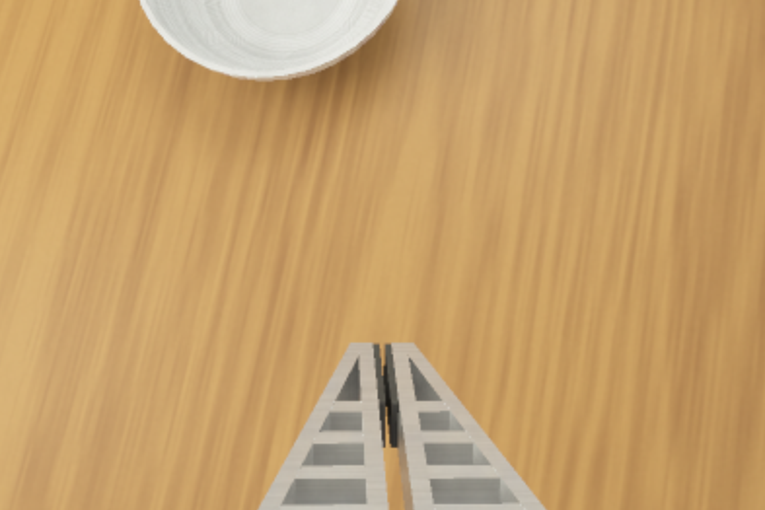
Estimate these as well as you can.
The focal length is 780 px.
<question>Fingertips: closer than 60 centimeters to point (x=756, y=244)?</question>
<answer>Yes.</answer>
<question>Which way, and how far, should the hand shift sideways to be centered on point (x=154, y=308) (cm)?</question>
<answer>10.7 centimeters left.</answer>
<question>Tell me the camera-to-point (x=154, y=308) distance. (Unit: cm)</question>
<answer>42.4 centimeters.</answer>
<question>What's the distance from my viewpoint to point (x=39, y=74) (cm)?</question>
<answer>46.8 centimeters.</answer>
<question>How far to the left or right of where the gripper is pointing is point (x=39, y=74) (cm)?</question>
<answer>18.6 centimeters left.</answer>
